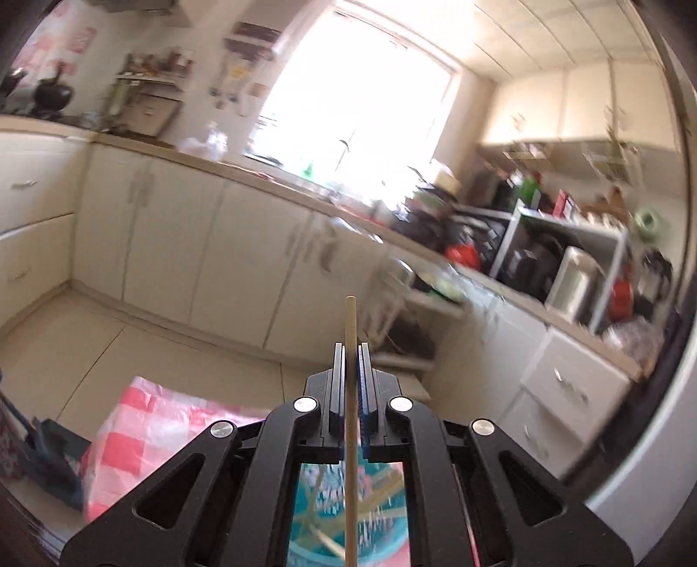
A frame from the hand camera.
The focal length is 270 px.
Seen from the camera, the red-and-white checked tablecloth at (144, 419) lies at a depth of 254 millimeters.
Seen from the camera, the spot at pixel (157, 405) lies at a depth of 293 millimeters.
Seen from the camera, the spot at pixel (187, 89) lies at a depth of 1075 millimeters.
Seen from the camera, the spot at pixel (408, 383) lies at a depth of 1066 millimeters.
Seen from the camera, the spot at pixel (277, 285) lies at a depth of 1103 millimeters.
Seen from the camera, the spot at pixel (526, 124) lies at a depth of 1149 millimeters.
